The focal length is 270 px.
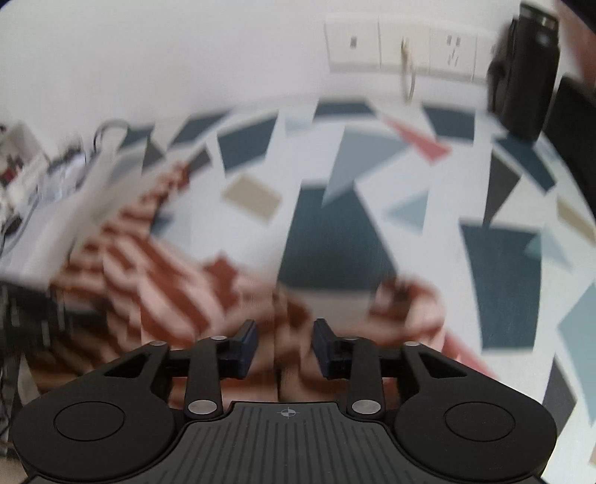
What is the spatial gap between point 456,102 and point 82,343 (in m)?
0.660

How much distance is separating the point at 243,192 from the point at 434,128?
1.008 ft

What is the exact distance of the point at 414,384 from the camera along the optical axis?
0.219ft

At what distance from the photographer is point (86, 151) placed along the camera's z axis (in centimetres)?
60.2

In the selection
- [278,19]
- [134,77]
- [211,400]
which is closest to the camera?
[211,400]

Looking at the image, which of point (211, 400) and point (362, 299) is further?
point (362, 299)

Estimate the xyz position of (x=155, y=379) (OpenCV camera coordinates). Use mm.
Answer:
(-36, 34, 67)

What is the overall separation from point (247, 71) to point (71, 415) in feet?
1.781

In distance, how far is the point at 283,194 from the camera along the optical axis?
1.061ft

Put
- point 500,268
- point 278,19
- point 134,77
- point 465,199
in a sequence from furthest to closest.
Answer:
point 134,77 → point 278,19 → point 465,199 → point 500,268

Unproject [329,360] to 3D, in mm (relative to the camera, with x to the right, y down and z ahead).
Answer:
(16, 35, 91)

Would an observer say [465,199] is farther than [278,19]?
No

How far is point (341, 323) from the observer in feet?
0.739

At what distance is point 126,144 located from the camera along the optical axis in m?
0.526

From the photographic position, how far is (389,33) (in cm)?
31.0

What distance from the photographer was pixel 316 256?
10.51 inches

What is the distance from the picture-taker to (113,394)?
0.055m

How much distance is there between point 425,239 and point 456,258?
38 millimetres

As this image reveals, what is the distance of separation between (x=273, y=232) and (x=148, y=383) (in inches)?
9.44

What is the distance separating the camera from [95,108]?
508 mm

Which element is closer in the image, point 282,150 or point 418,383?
point 418,383

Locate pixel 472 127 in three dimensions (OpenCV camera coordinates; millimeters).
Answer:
(311, -217, 342)

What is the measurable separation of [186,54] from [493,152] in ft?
1.830
